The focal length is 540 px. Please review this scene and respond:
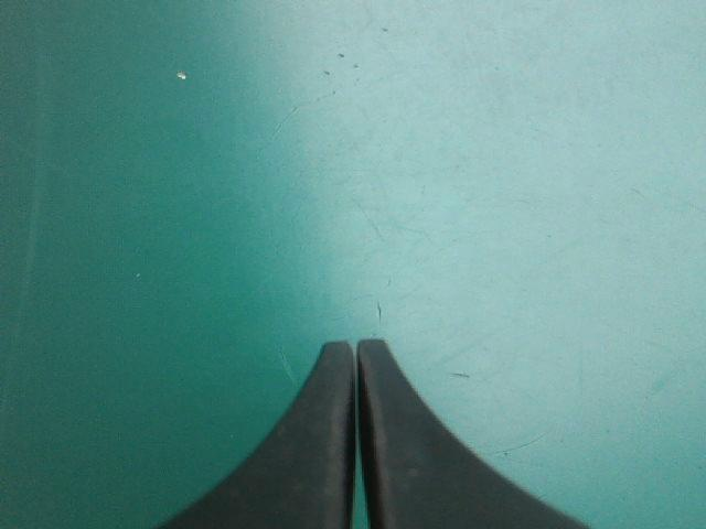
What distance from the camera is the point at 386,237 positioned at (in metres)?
0.292

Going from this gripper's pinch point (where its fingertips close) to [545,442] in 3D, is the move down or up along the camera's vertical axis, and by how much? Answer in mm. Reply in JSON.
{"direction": "down", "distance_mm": 69}

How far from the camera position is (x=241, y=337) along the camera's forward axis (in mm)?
281

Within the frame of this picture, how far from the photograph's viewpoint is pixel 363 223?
0.963ft

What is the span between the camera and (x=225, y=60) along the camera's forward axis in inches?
12.46

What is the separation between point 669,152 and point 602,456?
165mm

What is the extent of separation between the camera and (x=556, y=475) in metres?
0.265

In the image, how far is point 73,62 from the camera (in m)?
0.318

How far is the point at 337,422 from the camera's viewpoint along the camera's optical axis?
8.4cm

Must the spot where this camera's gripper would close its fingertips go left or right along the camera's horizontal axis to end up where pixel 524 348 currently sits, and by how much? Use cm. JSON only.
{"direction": "right", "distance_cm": 8.8}

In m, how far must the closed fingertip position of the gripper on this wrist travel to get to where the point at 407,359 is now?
0.163

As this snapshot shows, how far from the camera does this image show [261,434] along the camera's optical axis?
0.271m

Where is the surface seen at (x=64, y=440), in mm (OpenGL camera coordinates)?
(-140, -100, -271)

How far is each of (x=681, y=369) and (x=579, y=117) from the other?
0.465 ft

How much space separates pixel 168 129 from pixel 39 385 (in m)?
0.149

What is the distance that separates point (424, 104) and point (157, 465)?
0.770ft

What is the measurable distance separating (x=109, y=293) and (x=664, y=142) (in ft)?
1.013

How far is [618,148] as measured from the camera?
30.1 cm

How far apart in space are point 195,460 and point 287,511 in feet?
0.761

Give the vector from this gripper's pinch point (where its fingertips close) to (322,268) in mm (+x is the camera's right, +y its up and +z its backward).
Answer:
(-15, 15, -168)

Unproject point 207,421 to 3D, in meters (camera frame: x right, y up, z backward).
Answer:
(-0.070, -0.091, -0.272)

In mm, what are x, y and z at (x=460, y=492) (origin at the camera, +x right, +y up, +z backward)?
(13, -30, -64)
